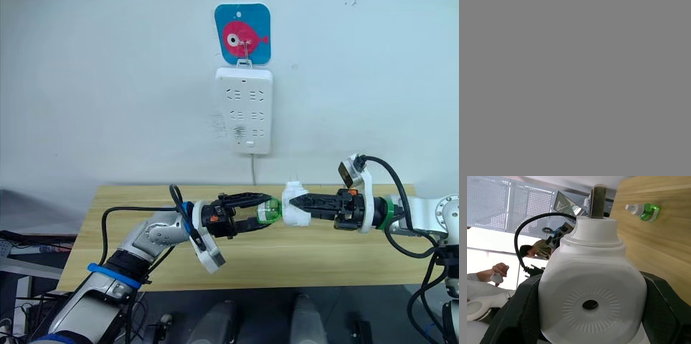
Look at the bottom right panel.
### the camera and pixel column 580, row 225 more than 100 millimeters apart? (yes/no)
no

### the camera and pixel column 634, row 186 more than 250 millimeters apart? (yes/no)
yes

### the camera and pixel column 580, row 256 more than 30 millimeters apart? (yes/no)
yes

